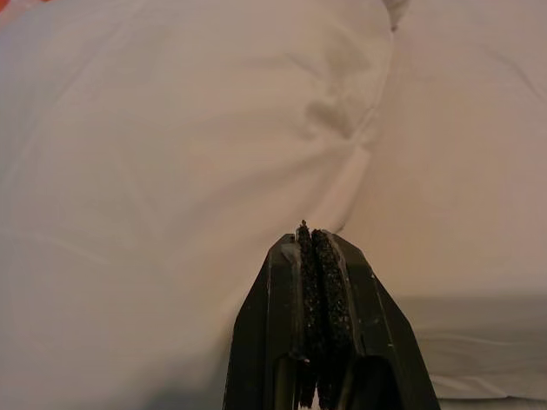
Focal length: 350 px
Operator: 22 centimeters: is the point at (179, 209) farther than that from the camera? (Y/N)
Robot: N
